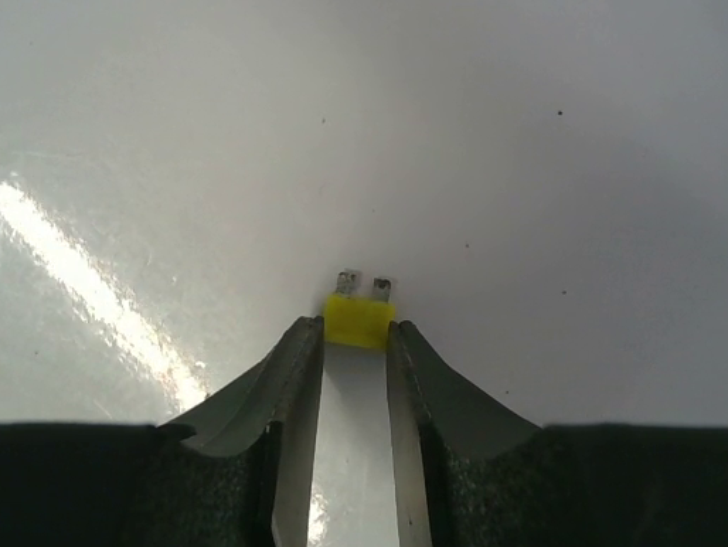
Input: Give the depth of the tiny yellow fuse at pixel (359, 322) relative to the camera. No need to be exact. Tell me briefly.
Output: Around 6 inches.
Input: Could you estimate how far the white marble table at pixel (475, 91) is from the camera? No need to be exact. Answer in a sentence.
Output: I'd say 6 inches.
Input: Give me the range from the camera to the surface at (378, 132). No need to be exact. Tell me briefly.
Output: Roughly 6 inches from the viewpoint.
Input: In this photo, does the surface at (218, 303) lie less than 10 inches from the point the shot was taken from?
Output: Yep
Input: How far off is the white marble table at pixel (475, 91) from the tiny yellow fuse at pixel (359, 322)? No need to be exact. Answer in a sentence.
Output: I get 3 inches.
